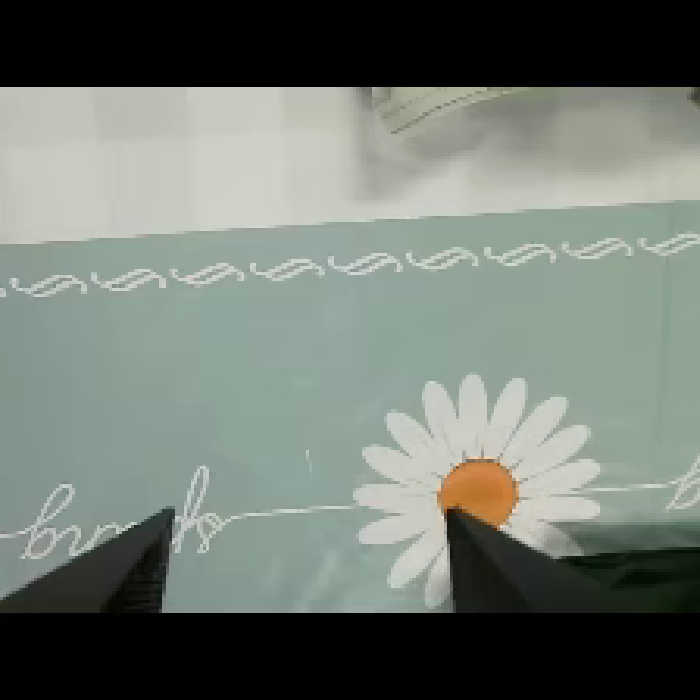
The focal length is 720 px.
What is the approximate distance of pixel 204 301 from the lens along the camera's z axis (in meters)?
0.327

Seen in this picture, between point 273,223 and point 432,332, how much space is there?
3.53 inches

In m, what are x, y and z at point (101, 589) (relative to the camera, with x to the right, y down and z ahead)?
(-0.040, 0.040, 0.142)

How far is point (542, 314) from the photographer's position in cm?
33.6

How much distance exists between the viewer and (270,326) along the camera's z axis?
33.1cm

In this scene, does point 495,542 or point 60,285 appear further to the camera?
point 60,285

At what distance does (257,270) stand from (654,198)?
7.18 inches

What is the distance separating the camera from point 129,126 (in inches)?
12.05

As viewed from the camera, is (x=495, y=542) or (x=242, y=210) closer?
(x=495, y=542)

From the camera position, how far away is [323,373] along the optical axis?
13.35 inches

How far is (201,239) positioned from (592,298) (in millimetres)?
183

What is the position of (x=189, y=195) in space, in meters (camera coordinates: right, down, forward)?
(-0.050, -0.085, 0.314)

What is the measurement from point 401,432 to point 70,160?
0.195 meters

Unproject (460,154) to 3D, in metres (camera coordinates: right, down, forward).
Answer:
(0.069, -0.103, 0.316)

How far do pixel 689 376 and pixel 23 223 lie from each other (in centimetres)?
31.7

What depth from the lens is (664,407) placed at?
35.1 cm

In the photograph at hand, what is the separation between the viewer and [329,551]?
366mm

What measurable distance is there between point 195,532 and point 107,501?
0.148 ft

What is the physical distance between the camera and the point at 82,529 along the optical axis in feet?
1.152

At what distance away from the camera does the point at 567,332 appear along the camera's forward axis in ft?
1.113

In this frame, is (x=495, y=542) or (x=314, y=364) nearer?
(x=495, y=542)
